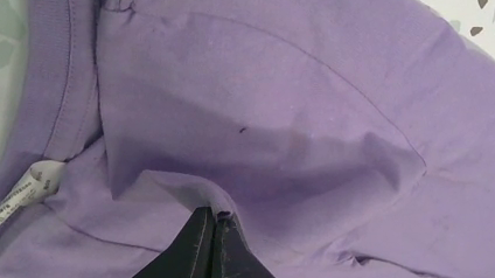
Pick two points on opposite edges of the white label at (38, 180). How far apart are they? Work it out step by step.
Actual size ≈ 2.9 cm
Edge pixels: (0, 204), (63, 166)
Size in the image = √((63 − 0)² + (204 − 166)²) = 74 px
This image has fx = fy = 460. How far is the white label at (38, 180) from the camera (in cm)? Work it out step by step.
Distance from the camera = focal length × actual size / size in the image = 460 × 2.9 / 74 = 18.0 cm
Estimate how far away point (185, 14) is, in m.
0.19
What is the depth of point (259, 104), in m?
0.23
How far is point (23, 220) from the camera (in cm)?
19.2
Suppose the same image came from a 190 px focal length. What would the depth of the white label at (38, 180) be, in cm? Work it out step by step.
Distance from the camera = focal length × actual size / size in the image = 190 × 2.9 / 74 = 7.4 cm
